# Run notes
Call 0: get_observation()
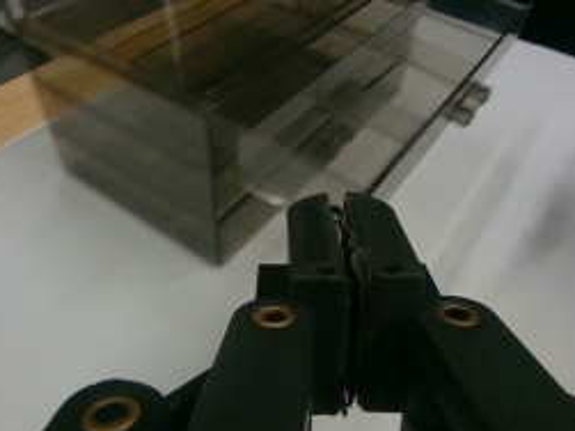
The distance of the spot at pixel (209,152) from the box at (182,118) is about 0.019 m.
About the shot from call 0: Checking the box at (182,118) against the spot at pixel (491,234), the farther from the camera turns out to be the spot at pixel (491,234).
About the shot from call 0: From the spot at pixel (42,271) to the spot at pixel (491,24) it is 0.323 m.
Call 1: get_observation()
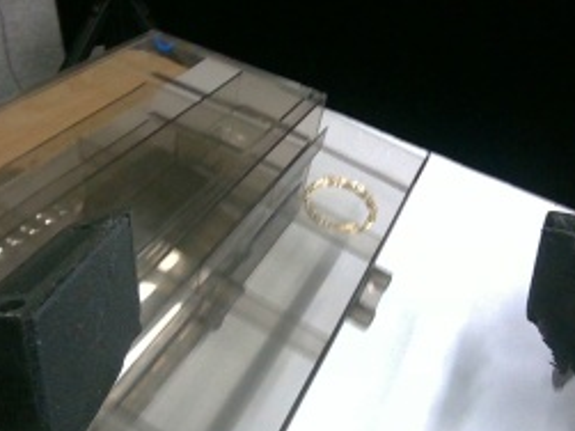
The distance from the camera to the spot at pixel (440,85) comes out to 1.166 m.
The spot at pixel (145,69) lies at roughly 0.350 m from the camera.
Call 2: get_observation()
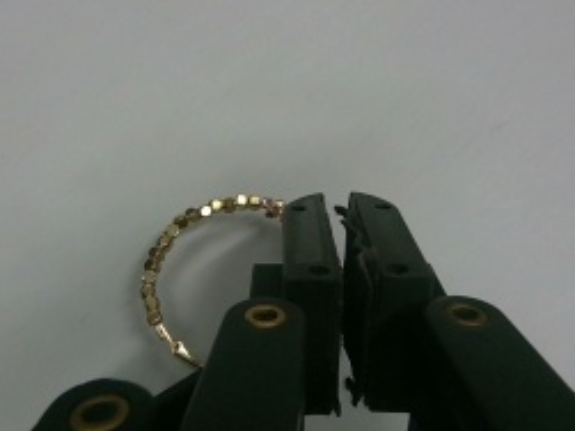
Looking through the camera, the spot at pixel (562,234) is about 0.130 m away.
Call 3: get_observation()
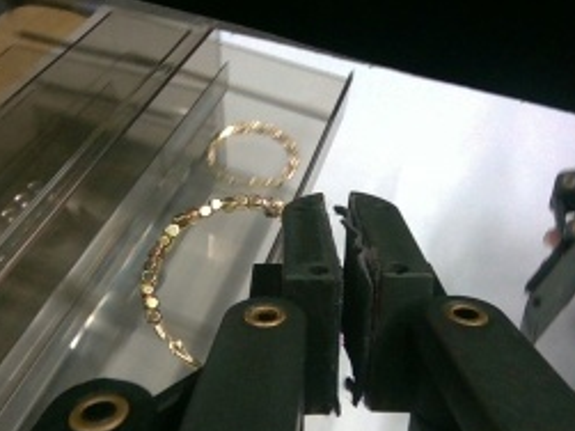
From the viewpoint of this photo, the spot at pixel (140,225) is 0.225 m away.
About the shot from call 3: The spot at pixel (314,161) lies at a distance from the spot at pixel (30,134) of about 0.141 m.
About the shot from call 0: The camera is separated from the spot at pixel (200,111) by 0.209 m.
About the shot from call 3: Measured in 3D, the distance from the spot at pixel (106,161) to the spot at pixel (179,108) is 0.053 m.
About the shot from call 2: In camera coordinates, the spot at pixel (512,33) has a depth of 0.167 m.
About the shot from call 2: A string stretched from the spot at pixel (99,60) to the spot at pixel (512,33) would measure 0.134 m.
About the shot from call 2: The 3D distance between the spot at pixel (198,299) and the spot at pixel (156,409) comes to 0.053 m.
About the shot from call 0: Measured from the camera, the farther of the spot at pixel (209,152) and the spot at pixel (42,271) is the spot at pixel (42,271).
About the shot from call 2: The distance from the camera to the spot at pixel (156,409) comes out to 0.061 m.
